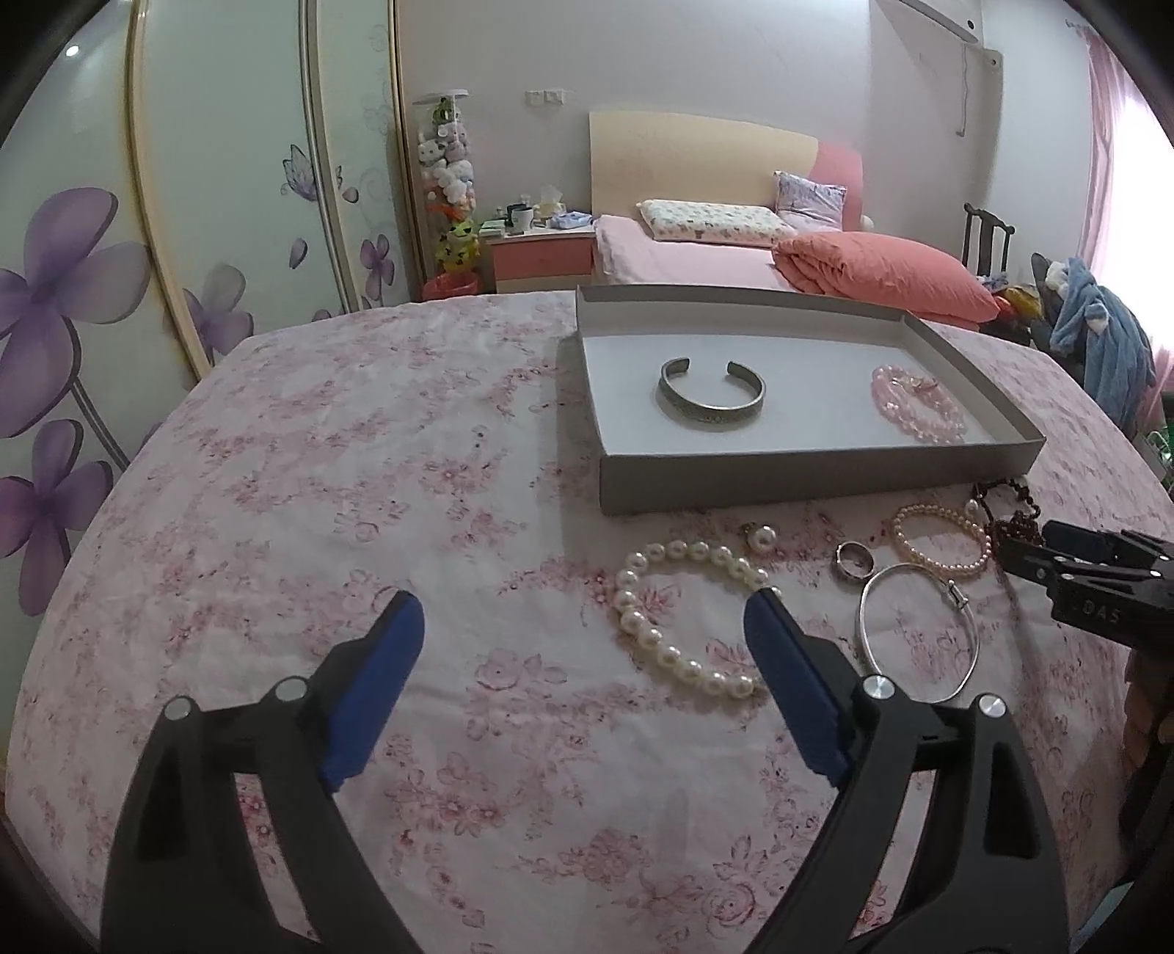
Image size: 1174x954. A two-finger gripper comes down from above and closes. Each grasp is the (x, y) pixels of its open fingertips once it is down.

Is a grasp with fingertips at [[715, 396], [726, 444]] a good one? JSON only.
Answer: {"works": true}

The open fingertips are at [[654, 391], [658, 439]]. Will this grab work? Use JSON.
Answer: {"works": false, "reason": "finger_hits_object"}

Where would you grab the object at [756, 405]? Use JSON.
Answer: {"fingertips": [[643, 380], [779, 407]]}

